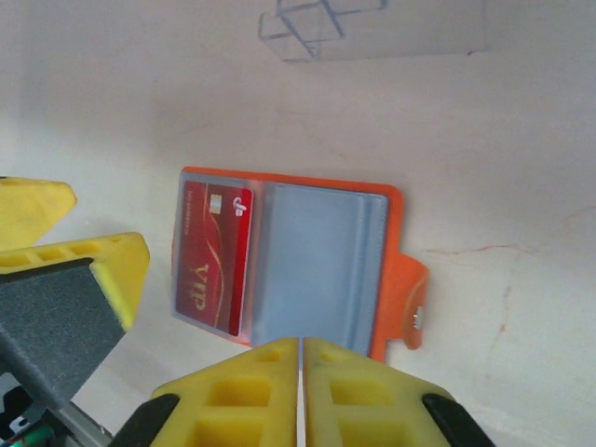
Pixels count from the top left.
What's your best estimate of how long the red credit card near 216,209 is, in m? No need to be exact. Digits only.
0.08
